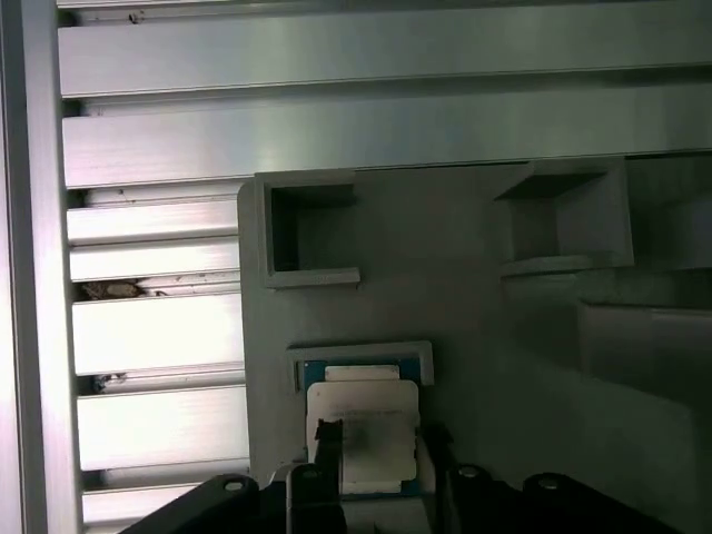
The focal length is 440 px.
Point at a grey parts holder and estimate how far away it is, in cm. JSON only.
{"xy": [297, 203], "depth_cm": 17.2}
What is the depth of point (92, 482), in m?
0.186
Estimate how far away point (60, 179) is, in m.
0.187
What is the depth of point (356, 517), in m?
0.179
